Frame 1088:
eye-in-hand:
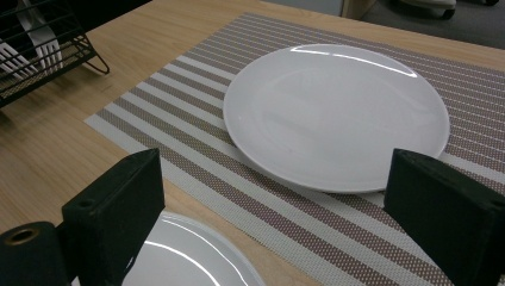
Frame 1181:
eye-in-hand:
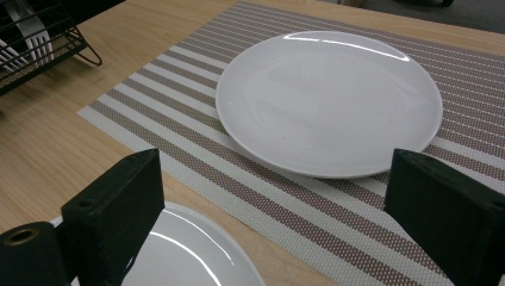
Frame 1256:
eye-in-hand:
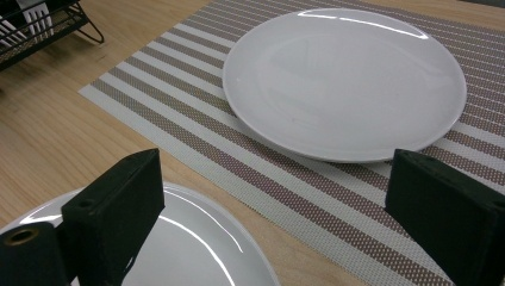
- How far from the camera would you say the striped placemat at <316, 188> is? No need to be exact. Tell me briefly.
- 7 inches.
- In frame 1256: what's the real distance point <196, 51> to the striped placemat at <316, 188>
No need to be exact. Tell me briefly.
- ~8 inches
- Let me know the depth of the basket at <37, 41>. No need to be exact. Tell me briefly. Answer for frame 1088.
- Somewhere near 12 inches.
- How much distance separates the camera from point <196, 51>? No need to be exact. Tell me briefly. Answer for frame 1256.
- Roughly 11 inches.
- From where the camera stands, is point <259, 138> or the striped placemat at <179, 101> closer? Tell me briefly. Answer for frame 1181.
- Closer: point <259, 138>
